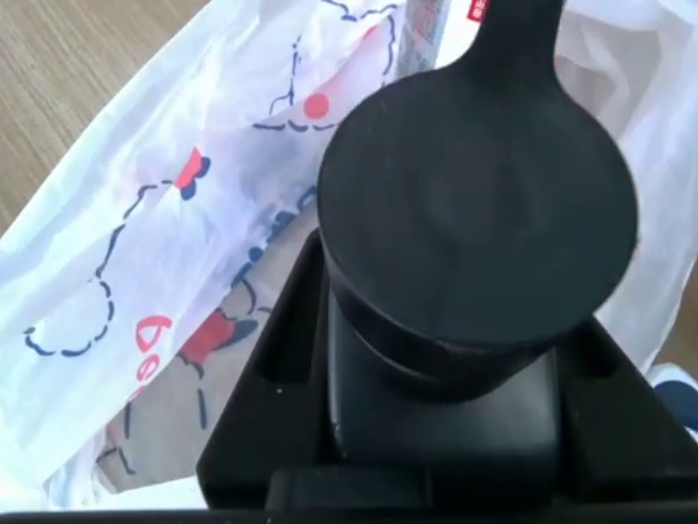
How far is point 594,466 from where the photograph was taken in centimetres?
6.5

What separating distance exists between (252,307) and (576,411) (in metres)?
0.197

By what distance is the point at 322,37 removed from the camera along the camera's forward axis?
0.727 ft

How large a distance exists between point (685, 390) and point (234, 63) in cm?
21.8

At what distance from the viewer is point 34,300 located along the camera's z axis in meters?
0.147

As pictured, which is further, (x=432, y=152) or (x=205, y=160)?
(x=205, y=160)

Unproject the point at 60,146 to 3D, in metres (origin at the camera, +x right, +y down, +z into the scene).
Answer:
(-0.166, -0.067, 0.280)

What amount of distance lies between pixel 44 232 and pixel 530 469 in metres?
0.146

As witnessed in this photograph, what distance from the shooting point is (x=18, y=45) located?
1.000ft

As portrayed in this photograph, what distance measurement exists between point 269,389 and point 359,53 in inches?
7.43

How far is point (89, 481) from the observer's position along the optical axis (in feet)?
0.740

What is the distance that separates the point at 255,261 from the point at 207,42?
105 millimetres

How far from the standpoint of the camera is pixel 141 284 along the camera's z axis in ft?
0.608

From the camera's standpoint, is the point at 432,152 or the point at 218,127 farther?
the point at 218,127

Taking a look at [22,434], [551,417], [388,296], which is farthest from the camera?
[22,434]

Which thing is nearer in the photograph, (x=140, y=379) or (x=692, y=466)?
(x=692, y=466)

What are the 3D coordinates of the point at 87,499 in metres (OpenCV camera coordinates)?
(-0.119, 0.109, 0.223)

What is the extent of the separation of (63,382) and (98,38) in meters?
0.244

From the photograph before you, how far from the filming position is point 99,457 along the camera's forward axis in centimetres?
23.2

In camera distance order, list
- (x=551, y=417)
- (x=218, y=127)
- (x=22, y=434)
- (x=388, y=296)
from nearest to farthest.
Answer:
(x=388, y=296) < (x=551, y=417) < (x=22, y=434) < (x=218, y=127)

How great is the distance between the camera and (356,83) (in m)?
0.232

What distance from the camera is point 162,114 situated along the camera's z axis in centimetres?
17.5

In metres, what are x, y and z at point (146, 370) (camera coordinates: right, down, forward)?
(-0.081, 0.043, 0.193)
